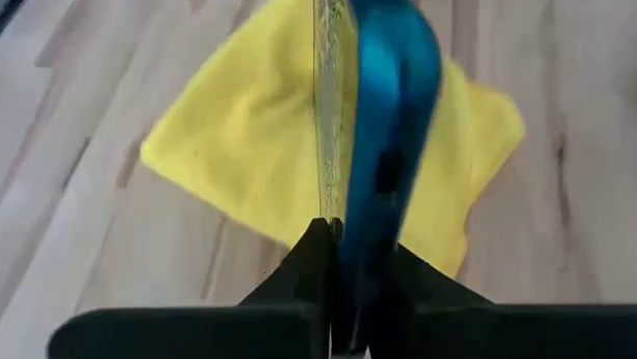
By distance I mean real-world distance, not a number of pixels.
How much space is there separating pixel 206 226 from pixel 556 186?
0.680 ft

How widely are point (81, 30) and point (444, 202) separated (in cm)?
31.4

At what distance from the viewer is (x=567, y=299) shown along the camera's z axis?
17.1 cm

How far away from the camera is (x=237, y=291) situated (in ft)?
0.62

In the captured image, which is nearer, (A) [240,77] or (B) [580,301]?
(B) [580,301]

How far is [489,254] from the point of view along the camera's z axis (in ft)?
0.60

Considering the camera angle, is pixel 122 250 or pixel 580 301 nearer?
pixel 580 301

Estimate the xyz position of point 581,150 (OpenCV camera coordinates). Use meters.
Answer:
(0.157, -0.018, 0.199)

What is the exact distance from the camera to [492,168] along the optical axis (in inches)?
7.66

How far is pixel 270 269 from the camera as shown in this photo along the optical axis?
191 millimetres

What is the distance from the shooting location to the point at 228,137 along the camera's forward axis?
20.9 cm

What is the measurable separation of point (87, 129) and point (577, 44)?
347 mm

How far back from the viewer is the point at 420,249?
0.18 m

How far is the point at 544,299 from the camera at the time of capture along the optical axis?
0.17 meters

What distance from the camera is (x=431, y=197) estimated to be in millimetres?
186

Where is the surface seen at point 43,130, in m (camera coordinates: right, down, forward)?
(-0.201, -0.036, 0.242)

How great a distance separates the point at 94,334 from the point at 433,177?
0.18 metres

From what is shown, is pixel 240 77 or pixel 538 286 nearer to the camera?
pixel 538 286

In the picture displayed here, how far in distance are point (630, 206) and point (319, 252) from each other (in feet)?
0.66

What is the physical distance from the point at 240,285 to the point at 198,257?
1.23 inches

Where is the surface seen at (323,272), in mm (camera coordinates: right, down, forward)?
(1, 19, 69)
